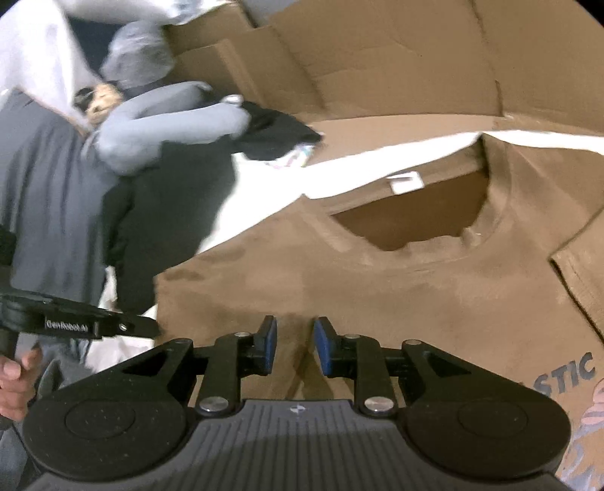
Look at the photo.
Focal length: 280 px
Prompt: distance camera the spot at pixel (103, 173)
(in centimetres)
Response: 37.5 cm

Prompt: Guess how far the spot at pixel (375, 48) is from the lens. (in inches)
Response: 11.3 in

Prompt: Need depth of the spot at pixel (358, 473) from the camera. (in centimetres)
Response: 3.7 cm

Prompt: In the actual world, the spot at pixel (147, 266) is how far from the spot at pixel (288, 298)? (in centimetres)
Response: 20.0 cm

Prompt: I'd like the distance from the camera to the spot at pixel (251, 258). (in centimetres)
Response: 26.0 cm

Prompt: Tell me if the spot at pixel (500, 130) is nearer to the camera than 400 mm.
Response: yes

